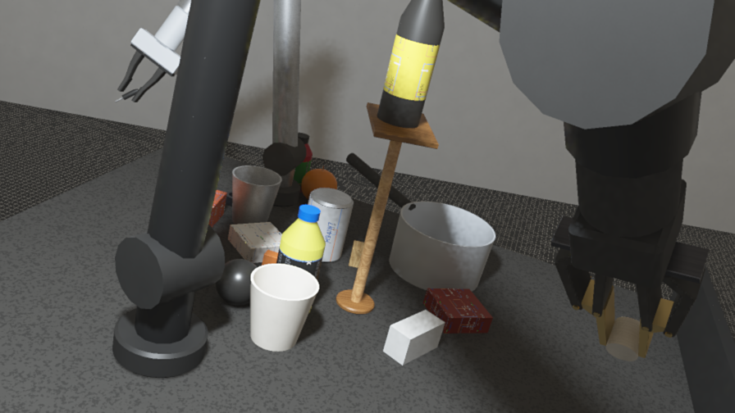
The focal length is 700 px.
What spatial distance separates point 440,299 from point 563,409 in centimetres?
24.8

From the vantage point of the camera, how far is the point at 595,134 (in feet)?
1.116

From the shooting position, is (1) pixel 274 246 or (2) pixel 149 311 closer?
(2) pixel 149 311

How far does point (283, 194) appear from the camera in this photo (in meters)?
1.344

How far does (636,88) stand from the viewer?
281mm

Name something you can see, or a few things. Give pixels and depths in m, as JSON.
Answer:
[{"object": "ball", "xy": [236, 282], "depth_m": 0.982}, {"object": "pot", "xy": [431, 254], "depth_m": 1.161}, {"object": "cup", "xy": [278, 313], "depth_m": 0.906}, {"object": "can", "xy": [332, 220], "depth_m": 1.157}]

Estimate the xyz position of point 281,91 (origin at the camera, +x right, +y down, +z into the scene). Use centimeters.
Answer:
(-15.7, -21.1, 128.6)

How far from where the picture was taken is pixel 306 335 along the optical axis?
0.991 metres

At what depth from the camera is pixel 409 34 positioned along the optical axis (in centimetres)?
90.7

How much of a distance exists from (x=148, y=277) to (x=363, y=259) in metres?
0.357

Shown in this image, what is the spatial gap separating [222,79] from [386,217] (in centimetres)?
75.6

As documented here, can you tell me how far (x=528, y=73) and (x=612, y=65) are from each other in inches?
1.41

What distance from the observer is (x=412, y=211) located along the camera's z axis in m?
1.280

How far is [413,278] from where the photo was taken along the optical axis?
119.0 cm

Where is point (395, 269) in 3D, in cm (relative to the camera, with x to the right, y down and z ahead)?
(4.9, 10.9, 121.8)

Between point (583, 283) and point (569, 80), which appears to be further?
point (583, 283)

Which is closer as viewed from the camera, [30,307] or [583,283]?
[583,283]

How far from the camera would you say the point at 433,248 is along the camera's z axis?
1.156 metres
